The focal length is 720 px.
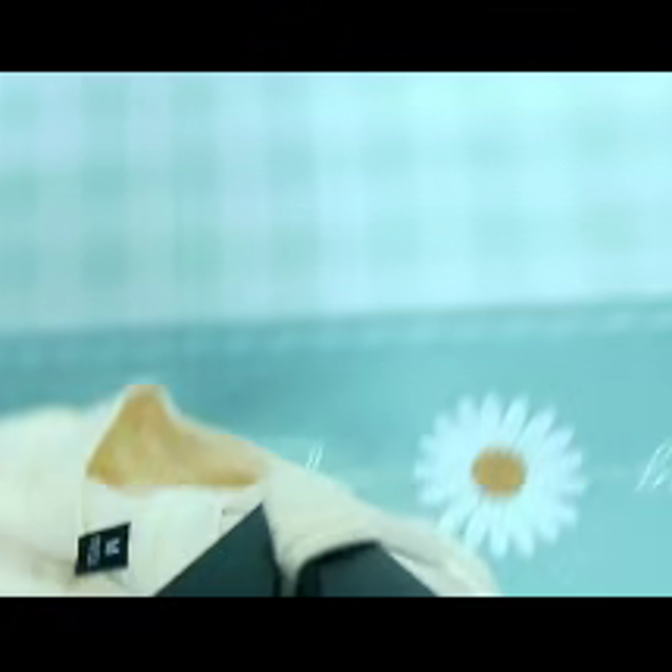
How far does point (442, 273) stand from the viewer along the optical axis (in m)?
0.578

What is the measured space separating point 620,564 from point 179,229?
0.429 meters

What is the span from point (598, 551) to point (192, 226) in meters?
0.406

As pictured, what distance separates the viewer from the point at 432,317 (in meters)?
0.570

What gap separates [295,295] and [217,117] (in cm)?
17.4

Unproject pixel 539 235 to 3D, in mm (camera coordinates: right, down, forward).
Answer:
(159, -78, 581)

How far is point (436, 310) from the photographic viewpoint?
0.571m

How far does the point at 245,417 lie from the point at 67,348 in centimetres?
16.4

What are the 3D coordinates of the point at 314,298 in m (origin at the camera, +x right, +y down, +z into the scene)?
(-0.018, -0.030, 0.580)

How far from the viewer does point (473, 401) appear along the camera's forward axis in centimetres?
55.5

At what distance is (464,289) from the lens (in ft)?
1.884

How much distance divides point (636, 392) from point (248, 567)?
0.476 metres

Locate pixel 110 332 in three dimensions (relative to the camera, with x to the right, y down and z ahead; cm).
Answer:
(-18.7, -0.3, 58.6)

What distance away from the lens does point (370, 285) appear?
0.579 meters

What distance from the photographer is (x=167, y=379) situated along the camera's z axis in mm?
575

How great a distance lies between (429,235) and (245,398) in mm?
197

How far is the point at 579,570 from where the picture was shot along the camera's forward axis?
1.747 ft

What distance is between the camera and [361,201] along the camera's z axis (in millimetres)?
597
